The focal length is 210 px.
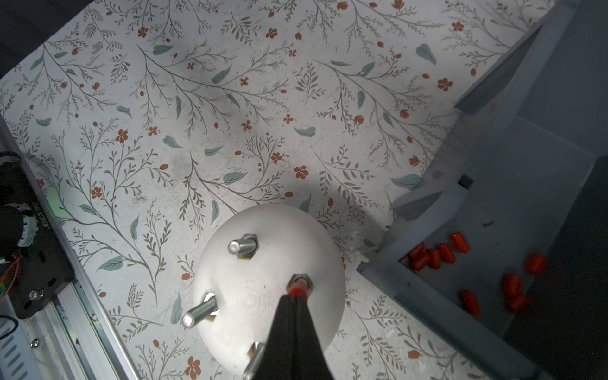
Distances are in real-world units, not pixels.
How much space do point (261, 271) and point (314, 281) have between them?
33 millimetres

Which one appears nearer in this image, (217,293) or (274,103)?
(217,293)

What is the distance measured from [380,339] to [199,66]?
1.262 feet

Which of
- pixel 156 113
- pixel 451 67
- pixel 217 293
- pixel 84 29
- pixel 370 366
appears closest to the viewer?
pixel 217 293

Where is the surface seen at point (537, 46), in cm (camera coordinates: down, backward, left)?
(-8.2, -13.3, -15.2)

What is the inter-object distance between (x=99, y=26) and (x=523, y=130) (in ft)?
2.000

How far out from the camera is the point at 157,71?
31.2 centimetres

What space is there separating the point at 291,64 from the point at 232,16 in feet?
0.407

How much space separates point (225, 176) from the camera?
265mm

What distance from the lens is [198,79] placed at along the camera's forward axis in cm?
30.1

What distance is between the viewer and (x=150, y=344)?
234mm

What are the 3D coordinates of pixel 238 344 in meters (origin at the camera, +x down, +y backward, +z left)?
(0.083, -0.121, 0.032)

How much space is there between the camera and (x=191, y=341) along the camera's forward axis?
0.230 m

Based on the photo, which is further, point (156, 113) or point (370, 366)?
point (156, 113)

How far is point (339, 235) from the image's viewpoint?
236 mm

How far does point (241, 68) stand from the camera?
29.6 cm

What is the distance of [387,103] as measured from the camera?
261 mm
